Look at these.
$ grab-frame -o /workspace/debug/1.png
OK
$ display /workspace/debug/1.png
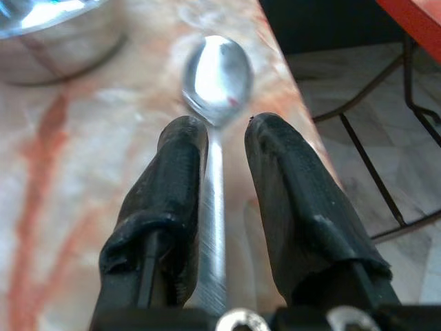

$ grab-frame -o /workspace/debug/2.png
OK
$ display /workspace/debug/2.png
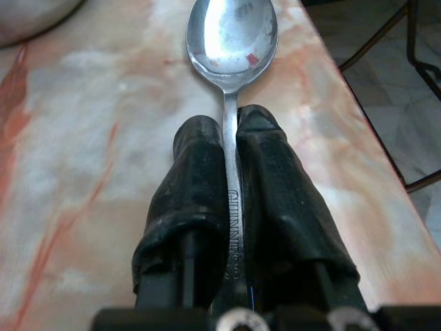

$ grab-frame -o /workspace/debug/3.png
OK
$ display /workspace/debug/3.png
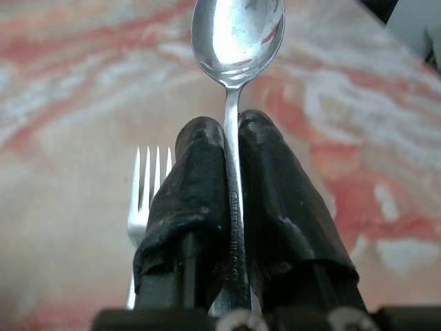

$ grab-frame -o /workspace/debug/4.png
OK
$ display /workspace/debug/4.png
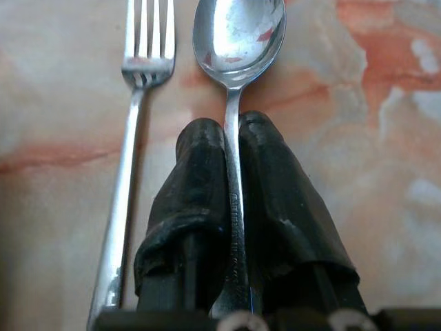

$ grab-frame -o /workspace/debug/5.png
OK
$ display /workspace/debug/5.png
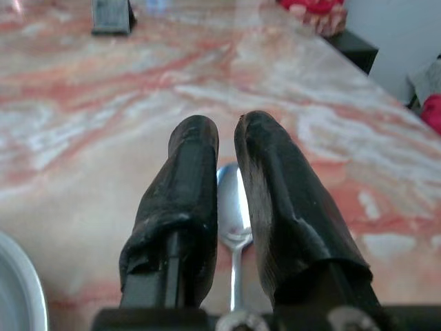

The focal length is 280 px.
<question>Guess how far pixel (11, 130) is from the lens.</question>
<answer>261 millimetres</answer>
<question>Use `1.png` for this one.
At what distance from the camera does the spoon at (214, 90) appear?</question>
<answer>164 millimetres</answer>
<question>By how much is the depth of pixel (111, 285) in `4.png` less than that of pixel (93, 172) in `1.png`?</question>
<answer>62 millimetres</answer>
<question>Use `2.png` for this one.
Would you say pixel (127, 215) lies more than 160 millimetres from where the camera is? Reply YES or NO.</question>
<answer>NO</answer>
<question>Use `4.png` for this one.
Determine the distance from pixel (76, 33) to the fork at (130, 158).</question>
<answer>82 millimetres</answer>
